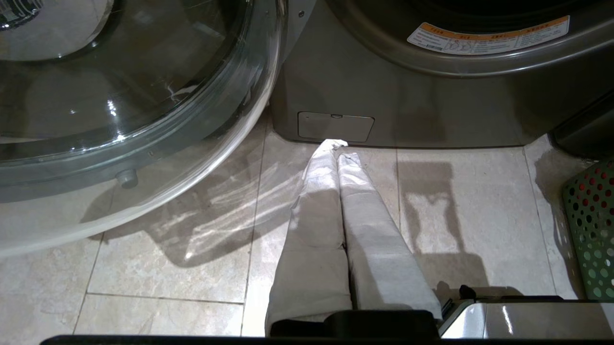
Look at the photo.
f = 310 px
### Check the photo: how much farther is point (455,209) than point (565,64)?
219 mm.

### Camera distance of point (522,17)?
448 mm.

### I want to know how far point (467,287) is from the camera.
640 mm.

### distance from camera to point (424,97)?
578 mm.

